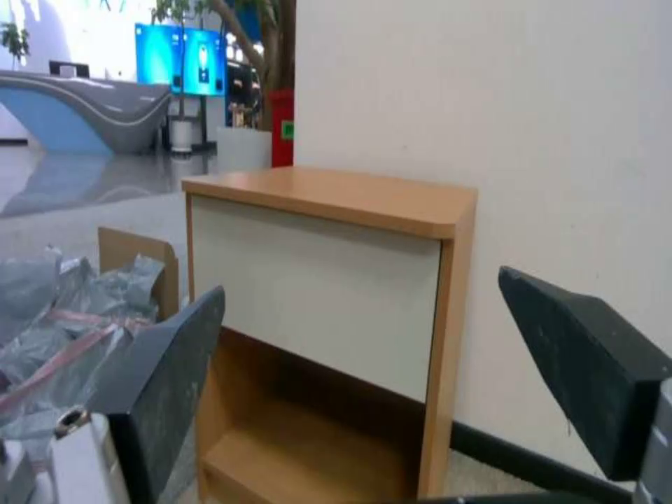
[request] For this image, determine the depth of the spot at pixel column 363, row 355.
1: 84.0 cm
2: 45.0 cm
3: 156.6 cm
4: 24.2 cm
[reply] 2
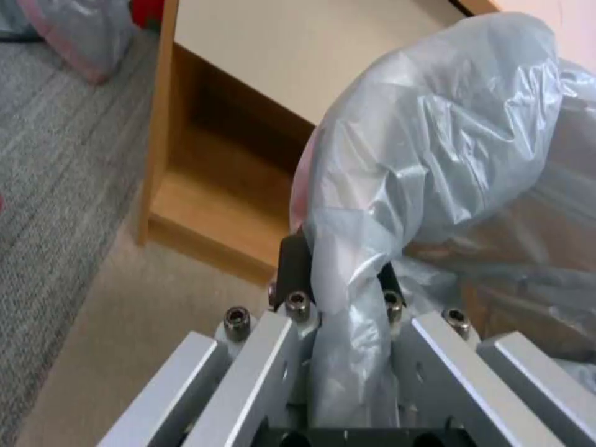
[request] For this image, determine the depth of the spot at pixel column 44, row 225.
1: 86.7 cm
2: 21.4 cm
3: 43.1 cm
4: 174.3 cm
[reply] 3
